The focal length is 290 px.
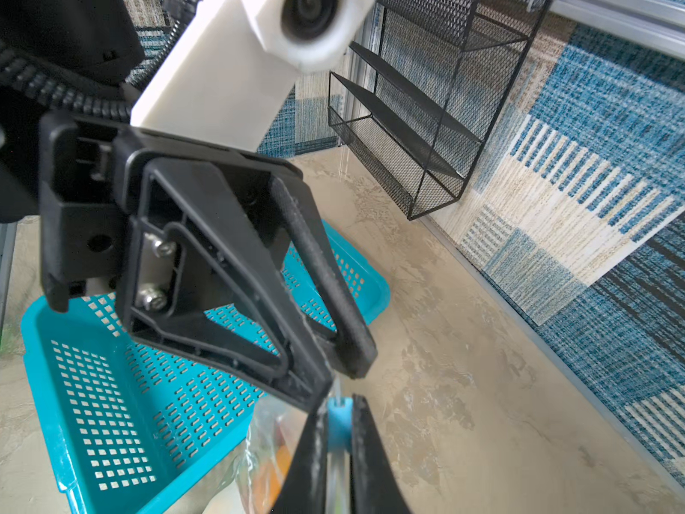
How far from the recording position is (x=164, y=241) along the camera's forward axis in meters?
0.091

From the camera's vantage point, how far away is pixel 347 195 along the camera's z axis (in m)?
0.657

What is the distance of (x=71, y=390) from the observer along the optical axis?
0.284 metres

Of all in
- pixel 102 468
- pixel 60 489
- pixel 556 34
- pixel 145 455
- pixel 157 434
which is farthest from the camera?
pixel 556 34

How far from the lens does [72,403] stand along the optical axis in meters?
0.275

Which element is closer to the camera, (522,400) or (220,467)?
(220,467)

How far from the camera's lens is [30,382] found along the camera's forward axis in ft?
0.878

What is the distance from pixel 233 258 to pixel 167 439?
0.368 meters

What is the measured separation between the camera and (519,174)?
1.560 ft

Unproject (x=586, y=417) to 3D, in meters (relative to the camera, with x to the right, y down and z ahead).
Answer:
(0.346, 0.214, 0.421)

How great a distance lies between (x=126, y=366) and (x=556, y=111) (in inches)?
26.31

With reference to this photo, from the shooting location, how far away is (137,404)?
1.159 feet

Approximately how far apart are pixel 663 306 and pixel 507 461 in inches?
10.52

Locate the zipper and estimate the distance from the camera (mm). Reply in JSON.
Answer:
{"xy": [340, 413], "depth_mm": 84}

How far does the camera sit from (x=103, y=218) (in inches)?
3.66

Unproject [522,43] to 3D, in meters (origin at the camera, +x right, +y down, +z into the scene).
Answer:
(0.231, -0.258, 0.373)

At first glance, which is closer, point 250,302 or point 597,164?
point 250,302

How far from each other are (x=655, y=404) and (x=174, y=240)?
0.607m
